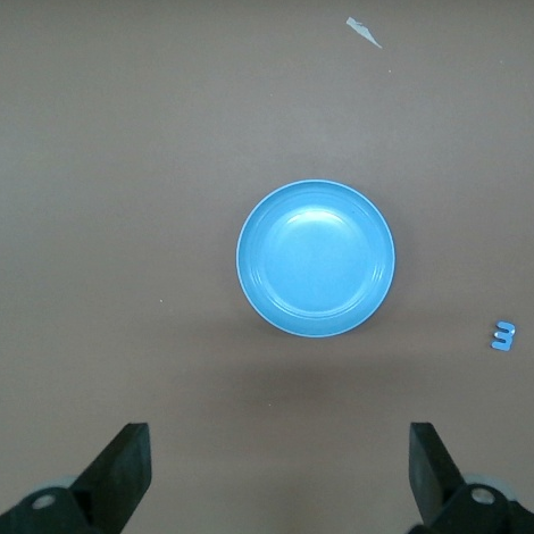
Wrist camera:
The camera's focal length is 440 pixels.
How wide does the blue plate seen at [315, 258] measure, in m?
Approximately 0.196m

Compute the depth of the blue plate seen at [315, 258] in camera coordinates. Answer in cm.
Approximately 56.6cm

